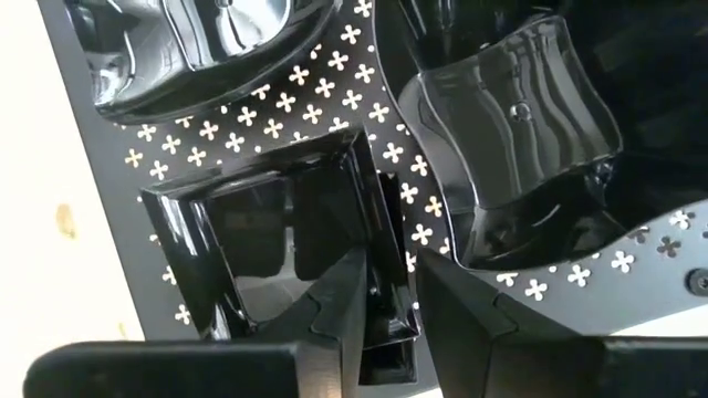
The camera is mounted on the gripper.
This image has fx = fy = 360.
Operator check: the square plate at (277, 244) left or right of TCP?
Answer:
left
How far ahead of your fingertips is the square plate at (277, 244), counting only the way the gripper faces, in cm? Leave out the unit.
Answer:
1.5
